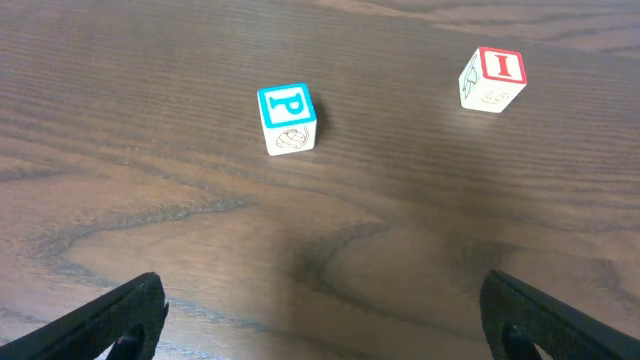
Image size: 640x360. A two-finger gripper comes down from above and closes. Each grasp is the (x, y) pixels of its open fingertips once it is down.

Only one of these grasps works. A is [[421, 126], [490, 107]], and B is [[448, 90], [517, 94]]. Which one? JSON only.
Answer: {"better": "B", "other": "finger_hits_object"}

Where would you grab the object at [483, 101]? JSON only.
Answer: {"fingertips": [[438, 68], [531, 103]]}

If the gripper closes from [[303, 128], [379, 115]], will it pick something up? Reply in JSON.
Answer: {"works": false, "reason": "finger_hits_object"}

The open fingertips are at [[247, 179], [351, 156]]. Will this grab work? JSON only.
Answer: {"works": false, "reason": "slips"}

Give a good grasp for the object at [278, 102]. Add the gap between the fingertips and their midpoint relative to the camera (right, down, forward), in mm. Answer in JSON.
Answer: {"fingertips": [[246, 134], [326, 122]], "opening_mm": 52, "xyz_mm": [-19, -32, 207]}

